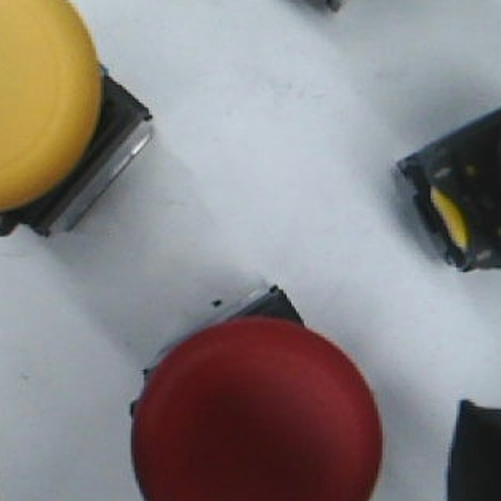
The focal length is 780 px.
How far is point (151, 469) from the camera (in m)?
0.119
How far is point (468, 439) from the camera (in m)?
0.115
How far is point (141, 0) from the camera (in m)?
0.190
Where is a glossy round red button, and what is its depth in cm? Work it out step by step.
Position in the image: (260, 432)
Opposite edges: (145, 498), (367, 387)
Apparent size = √((367 − 145)² + (498 − 387)²) = 248 px
True size ≈ 3.8 cm
Depth = focal length × true size / apparent size = 780 × 3.8 / 248 = 12.0 cm
